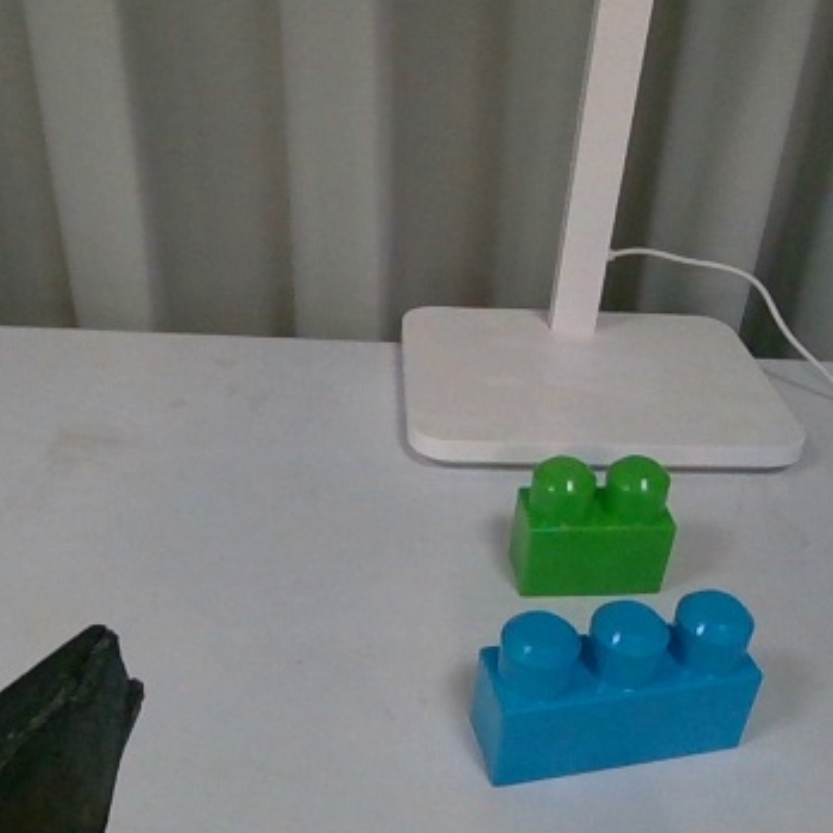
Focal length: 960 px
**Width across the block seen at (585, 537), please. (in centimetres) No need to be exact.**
Around 7 centimetres across.

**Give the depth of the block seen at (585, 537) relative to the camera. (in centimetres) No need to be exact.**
Around 40 centimetres.

